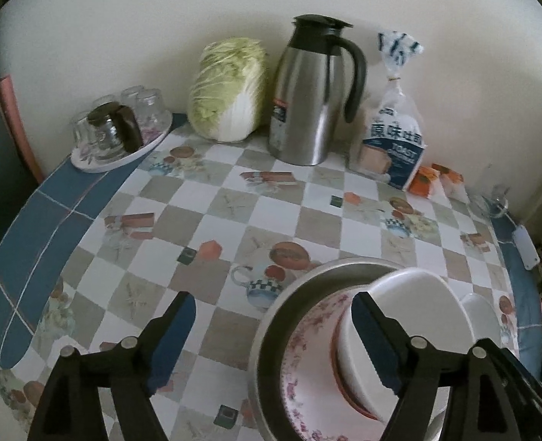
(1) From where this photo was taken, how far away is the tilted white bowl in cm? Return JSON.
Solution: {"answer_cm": 14.6}
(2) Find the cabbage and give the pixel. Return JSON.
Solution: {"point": [231, 87]}
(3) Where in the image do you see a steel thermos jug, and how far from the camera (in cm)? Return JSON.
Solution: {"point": [311, 91], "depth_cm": 33.2}
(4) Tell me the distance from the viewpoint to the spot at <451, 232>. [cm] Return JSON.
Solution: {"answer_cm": 35.7}
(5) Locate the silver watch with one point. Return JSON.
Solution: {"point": null}
